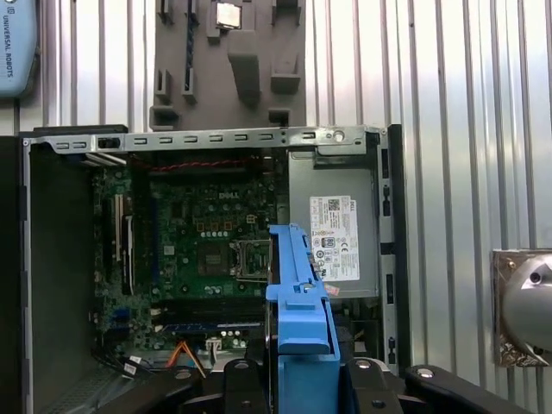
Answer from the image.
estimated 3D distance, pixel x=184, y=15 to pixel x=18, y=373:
46 cm.
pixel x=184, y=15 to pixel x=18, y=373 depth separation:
18 cm.
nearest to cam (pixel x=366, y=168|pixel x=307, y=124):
Pixel x=366, y=168.
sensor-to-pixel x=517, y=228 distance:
48 cm.
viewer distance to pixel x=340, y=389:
12 cm.
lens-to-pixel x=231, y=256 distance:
45 cm.
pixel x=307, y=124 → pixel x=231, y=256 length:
21 cm.
